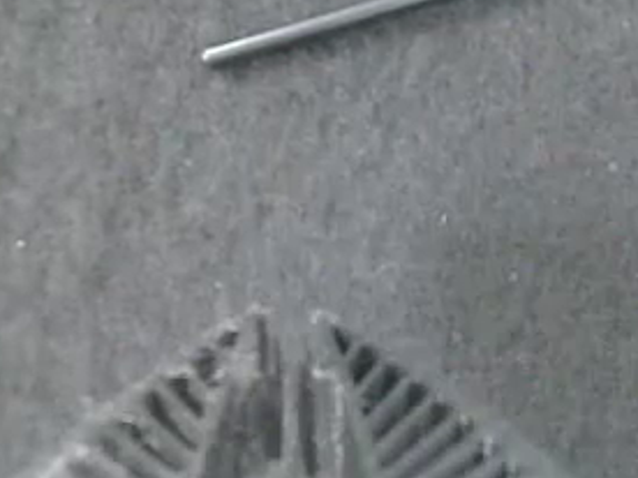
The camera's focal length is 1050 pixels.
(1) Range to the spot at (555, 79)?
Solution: 153 millimeters
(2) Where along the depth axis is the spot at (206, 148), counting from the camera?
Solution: 160 millimeters
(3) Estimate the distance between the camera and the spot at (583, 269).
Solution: 151 millimeters
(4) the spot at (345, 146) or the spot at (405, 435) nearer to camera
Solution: the spot at (405, 435)
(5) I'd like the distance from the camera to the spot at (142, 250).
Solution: 161 millimeters
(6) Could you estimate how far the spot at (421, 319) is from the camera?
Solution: 154 millimeters
